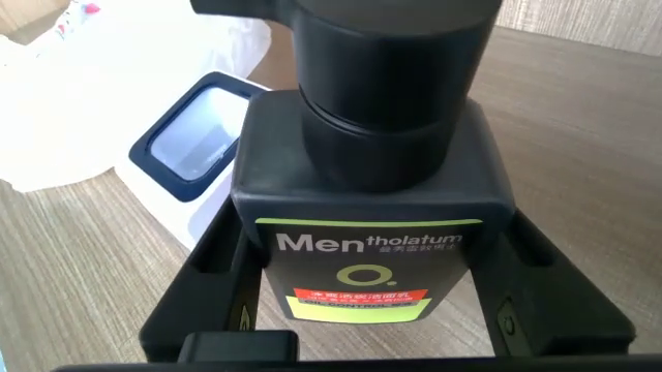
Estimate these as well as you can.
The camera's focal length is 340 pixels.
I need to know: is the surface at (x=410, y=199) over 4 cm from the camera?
yes
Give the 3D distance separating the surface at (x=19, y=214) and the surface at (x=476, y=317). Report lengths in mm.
394 mm
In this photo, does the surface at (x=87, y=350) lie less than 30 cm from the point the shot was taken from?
yes
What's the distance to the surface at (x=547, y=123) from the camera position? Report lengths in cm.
27.7 cm
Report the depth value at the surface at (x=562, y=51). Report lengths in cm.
32.2 cm
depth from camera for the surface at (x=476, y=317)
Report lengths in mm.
193 mm
